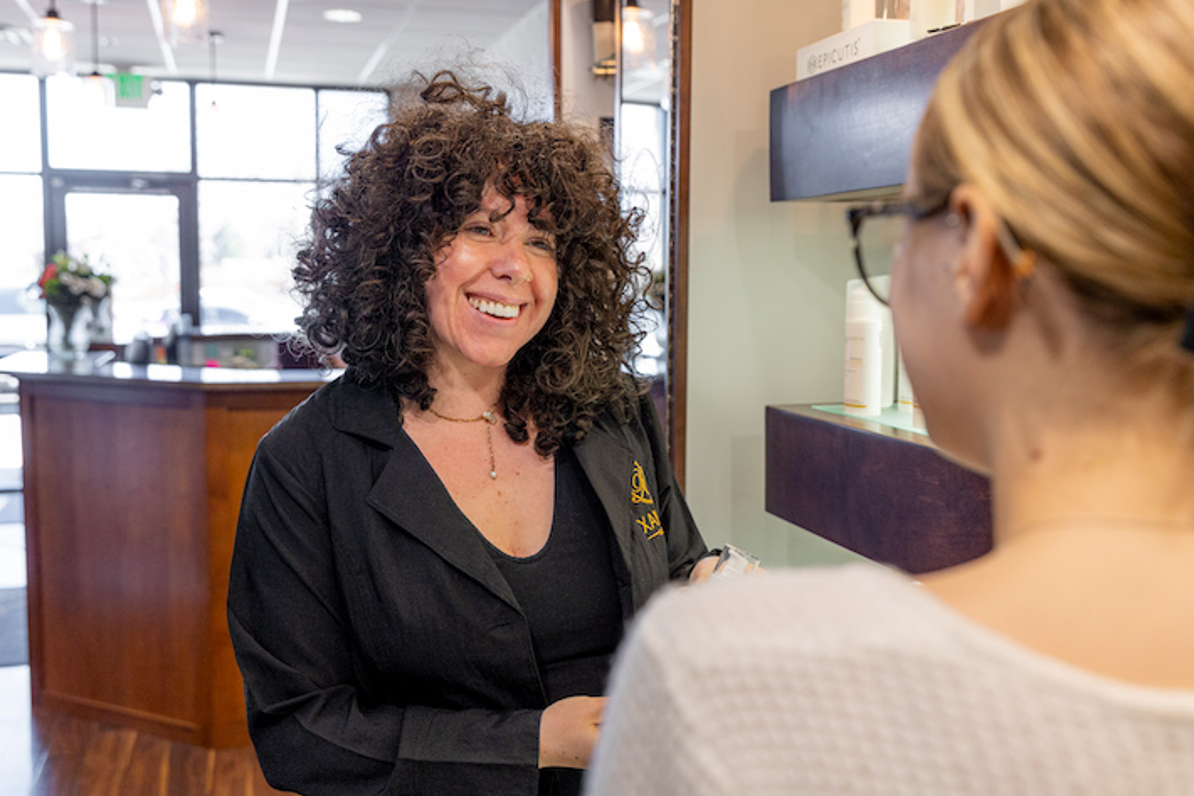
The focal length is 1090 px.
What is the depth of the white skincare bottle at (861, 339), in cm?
209.0
